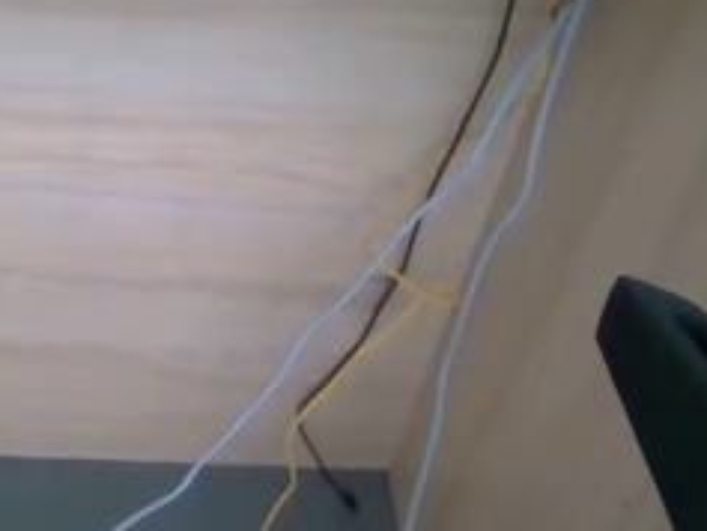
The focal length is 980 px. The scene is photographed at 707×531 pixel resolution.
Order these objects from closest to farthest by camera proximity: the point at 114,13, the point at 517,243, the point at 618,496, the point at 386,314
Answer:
the point at 618,496
the point at 114,13
the point at 517,243
the point at 386,314

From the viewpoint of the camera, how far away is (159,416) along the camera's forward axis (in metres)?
1.209

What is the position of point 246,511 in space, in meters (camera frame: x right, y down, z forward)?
(-0.126, 0.302, 1.222)

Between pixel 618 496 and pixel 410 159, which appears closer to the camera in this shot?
pixel 618 496

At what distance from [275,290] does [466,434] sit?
246 mm

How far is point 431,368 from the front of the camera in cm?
120.0

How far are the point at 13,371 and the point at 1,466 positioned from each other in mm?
145

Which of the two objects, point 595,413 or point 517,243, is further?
point 517,243

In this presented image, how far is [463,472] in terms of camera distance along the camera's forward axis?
42.64 inches

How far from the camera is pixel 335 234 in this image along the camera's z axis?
1066mm

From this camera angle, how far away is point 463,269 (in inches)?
43.59

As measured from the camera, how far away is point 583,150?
894mm

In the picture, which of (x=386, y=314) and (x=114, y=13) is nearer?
(x=114, y=13)

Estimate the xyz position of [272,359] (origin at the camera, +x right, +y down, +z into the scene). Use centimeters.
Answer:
(-8.9, 11.2, 116.9)

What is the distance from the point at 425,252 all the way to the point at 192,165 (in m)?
0.258

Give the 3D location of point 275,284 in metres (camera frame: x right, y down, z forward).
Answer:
(-0.081, 0.026, 1.100)

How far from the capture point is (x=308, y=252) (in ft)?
3.533

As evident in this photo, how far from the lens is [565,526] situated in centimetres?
87.5

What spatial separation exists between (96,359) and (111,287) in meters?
0.108

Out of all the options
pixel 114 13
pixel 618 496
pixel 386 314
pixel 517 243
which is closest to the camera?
pixel 618 496

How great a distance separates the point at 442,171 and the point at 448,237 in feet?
0.255

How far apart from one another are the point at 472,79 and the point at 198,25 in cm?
24.8

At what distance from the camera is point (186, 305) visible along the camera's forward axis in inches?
43.30
